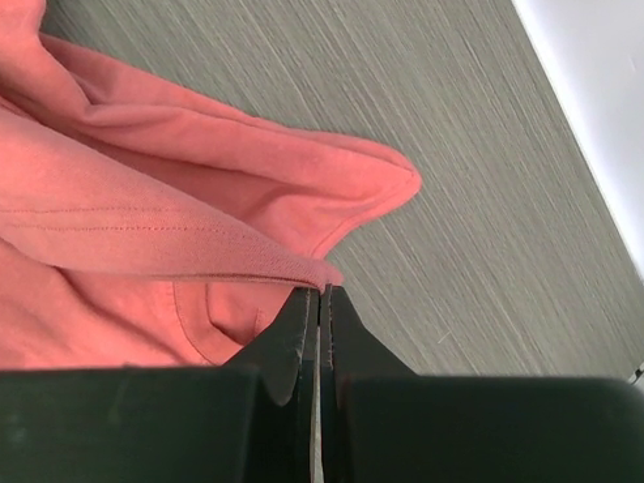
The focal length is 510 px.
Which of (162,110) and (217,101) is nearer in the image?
(162,110)

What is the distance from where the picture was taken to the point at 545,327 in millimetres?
436

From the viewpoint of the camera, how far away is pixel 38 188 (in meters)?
0.181

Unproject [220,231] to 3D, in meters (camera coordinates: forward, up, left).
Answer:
(0.161, 0.003, 0.032)

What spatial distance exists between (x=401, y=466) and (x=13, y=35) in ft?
0.885

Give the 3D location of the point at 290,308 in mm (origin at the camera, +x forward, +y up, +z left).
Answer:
(121, -16, 7)

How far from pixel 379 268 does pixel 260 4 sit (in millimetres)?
194

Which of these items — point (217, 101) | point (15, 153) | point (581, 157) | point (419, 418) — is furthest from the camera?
point (581, 157)

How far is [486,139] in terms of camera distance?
40.0 cm

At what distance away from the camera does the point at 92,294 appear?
290 millimetres

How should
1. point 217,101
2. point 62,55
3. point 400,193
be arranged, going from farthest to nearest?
point 400,193 → point 217,101 → point 62,55

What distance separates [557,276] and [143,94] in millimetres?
358

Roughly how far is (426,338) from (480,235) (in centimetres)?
9.2

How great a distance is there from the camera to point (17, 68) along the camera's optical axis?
0.778 feet

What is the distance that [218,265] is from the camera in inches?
6.35

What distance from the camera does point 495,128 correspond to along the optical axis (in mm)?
403

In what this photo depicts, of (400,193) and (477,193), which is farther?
(477,193)

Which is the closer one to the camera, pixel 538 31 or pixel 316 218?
pixel 316 218

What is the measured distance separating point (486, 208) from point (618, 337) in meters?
0.201

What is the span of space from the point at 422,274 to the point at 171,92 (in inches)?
8.52

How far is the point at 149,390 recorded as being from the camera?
3.4 centimetres

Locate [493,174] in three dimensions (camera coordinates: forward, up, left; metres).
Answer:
(0.404, 0.054, -0.136)

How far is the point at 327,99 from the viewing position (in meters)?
0.346
